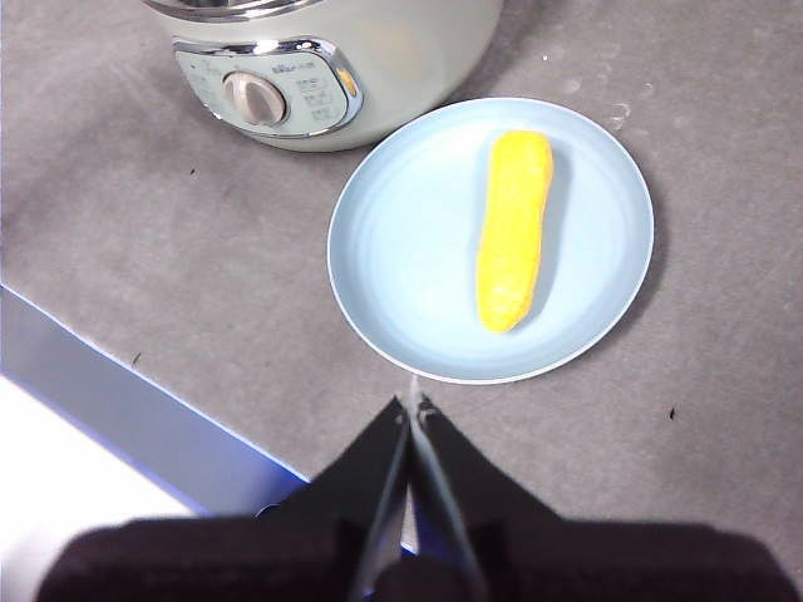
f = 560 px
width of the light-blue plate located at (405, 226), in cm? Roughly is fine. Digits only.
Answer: 20
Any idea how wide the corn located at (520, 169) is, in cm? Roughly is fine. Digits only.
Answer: 3
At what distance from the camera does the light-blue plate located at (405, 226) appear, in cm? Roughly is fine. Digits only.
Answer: 39
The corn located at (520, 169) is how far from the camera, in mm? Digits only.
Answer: 341
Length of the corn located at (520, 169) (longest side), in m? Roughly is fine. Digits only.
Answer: 0.13
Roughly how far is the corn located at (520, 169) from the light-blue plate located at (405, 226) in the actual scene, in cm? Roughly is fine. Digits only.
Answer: 9
